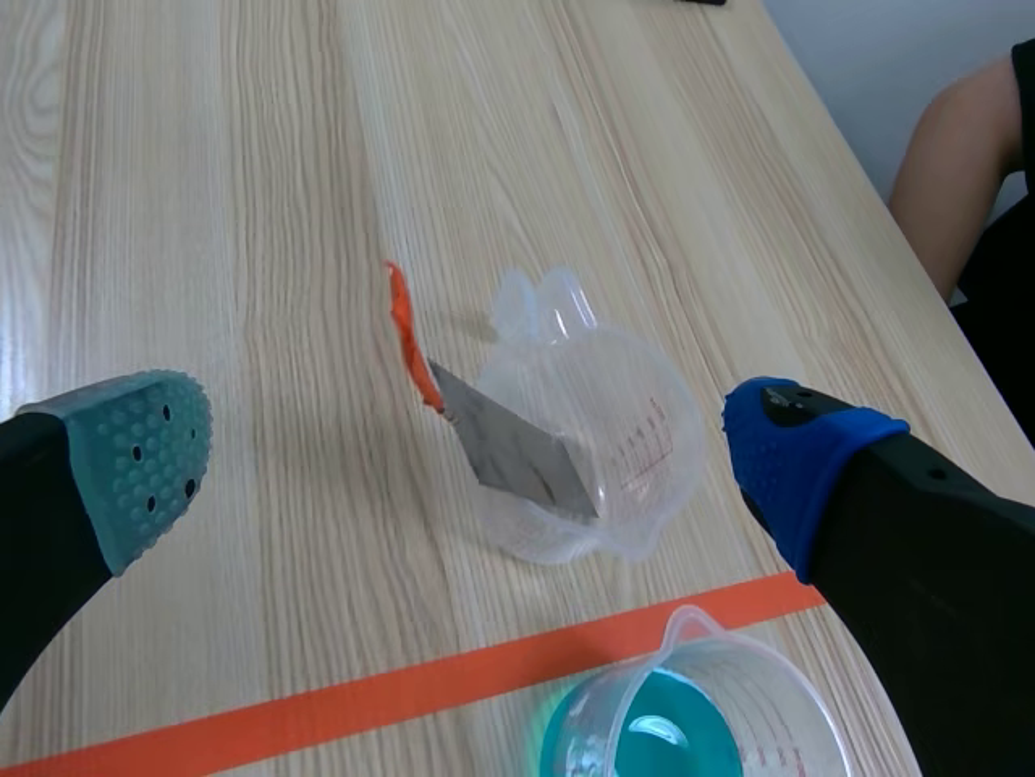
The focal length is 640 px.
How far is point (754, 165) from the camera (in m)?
0.481
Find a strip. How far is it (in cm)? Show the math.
Pixel: (267, 729)
Endpoints: (406, 667), (418, 716)
Size in the image = √((418 - 406)² + (716 - 667)²) = 50 px
True size ≈ 2.0 cm
Distance from the camera = focal length · true size / size in the image = 640 · 2.0 / 50 = 25.6 cm
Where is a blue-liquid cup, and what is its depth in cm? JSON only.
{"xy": [717, 704], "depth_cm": 26.1}
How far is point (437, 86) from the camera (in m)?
0.439
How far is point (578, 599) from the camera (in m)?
0.302
